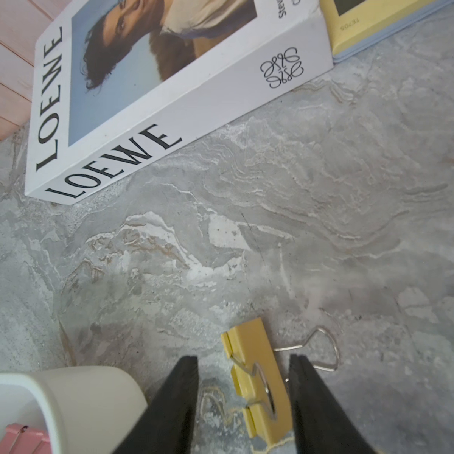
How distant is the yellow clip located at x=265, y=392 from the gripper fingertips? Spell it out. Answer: Forty-two millimetres
